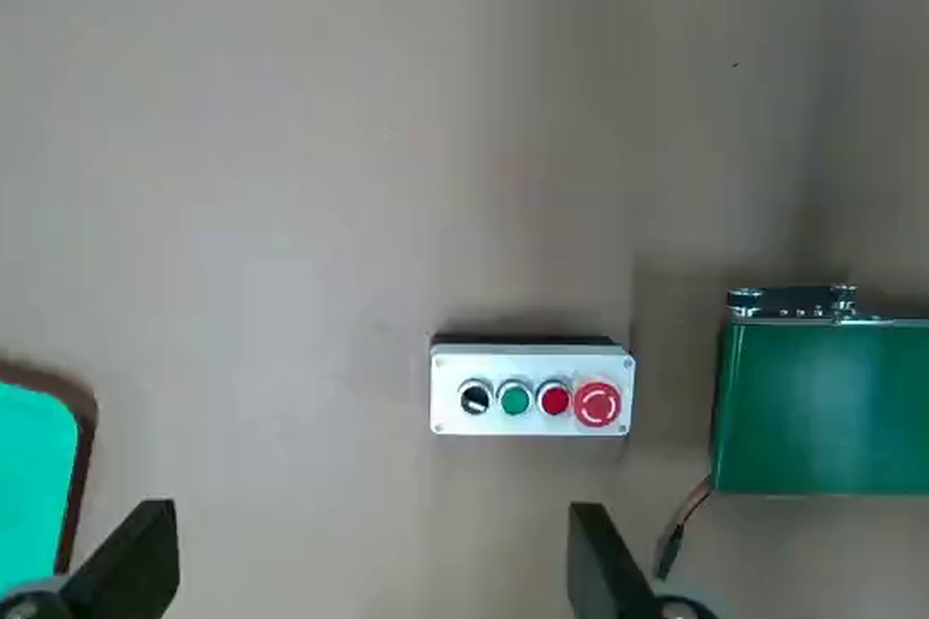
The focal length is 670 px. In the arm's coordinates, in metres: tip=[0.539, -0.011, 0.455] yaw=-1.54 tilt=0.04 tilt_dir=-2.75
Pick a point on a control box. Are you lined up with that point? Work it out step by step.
Control box: at (532, 390)
Going straight down, the gripper lands at: (405, 272)
Offset right in the image ≈ 0.106 m
Offset up in the image ≈ -0.091 m
Image right, in the arm's axes = (cos(yaw), sin(yaw)) = (cos(-1.54), sin(-1.54)) = (0.031, -1.000)
Image up, in the arm's axes = (-sin(yaw), cos(yaw)) = (1.000, 0.031)
Move = offset right * image right + offset up * image up = 0.106 * (0.031, -1.000) + (-0.091) * (1.000, 0.031) = (-0.088, -0.109) m
Target = tip + move = (0.539, -0.011) + (-0.088, -0.109) = (0.451, -0.120) m
Distance to move = sqrt((-0.088)^2 + (-0.109)^2) = 0.140 m
Lined up (within 0.02 m)? 0.140 >= 0.02, so no
